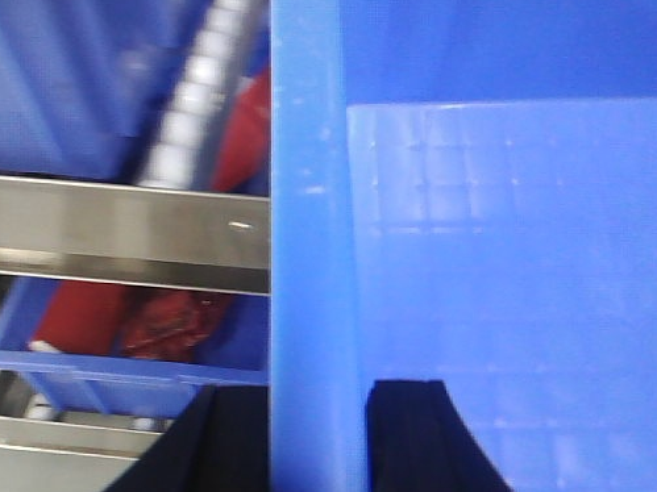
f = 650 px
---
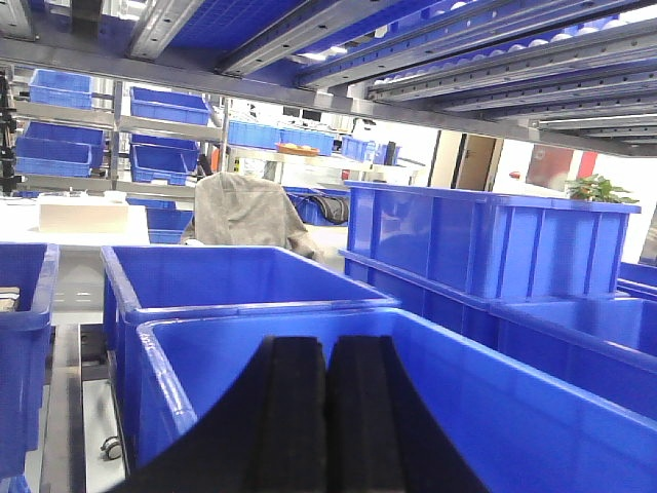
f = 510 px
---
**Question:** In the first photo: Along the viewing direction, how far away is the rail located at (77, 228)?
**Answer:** around 0.433 m

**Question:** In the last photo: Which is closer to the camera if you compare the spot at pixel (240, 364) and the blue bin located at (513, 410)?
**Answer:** the blue bin located at (513, 410)

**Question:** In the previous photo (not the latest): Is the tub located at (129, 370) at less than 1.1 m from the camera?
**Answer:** yes

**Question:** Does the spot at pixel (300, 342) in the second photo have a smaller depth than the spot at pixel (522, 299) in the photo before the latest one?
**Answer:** yes

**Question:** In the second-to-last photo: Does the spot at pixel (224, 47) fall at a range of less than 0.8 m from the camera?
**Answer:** yes

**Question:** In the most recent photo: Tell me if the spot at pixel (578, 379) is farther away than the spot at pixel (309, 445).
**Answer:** yes

